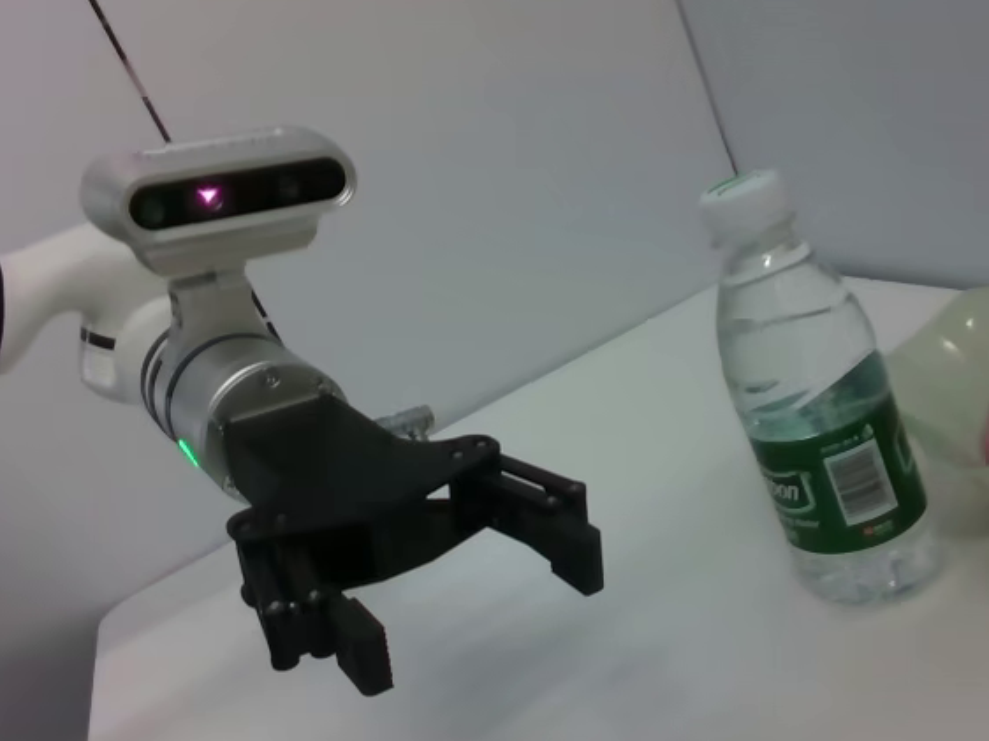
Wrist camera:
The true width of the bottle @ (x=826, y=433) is 5.7 cm.
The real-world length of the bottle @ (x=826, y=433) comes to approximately 17.9 cm.
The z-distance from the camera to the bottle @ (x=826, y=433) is 39.7 cm.
